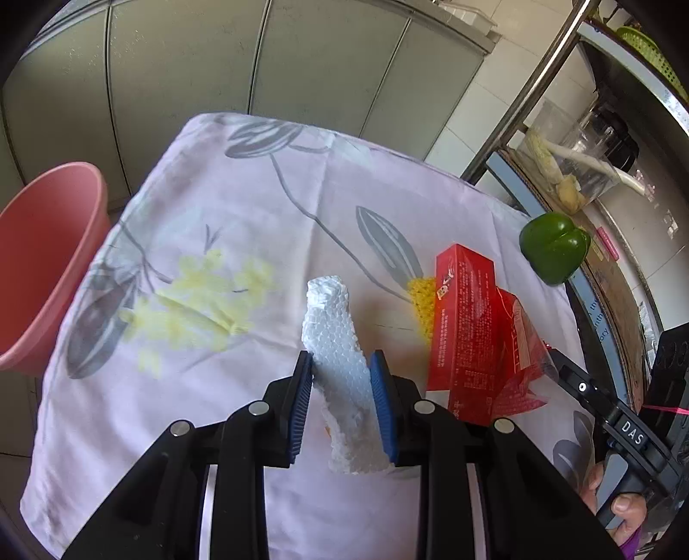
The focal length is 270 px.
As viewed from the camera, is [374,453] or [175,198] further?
[175,198]

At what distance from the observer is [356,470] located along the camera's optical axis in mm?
102

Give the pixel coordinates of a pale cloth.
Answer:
[241, 241]

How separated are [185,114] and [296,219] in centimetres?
63.9

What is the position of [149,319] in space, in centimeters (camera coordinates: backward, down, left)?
(-12.8, 1.6, 11.6)

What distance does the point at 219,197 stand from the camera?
18.6cm

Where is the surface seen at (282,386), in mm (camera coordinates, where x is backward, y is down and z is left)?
(-93, 35, 22)

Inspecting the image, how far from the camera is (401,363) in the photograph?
0.166 metres

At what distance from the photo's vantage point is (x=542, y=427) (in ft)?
0.560

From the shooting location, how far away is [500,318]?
16.5 cm

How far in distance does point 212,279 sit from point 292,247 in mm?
61

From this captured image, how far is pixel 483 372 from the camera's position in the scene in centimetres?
14.5

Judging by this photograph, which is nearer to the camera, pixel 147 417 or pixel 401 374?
pixel 147 417

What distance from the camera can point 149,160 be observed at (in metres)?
0.550

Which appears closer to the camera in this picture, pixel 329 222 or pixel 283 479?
pixel 283 479

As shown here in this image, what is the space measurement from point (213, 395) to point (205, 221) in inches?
4.84

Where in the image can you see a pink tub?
[47,258]

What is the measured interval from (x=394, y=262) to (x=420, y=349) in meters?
0.070

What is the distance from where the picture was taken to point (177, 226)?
16.2 centimetres
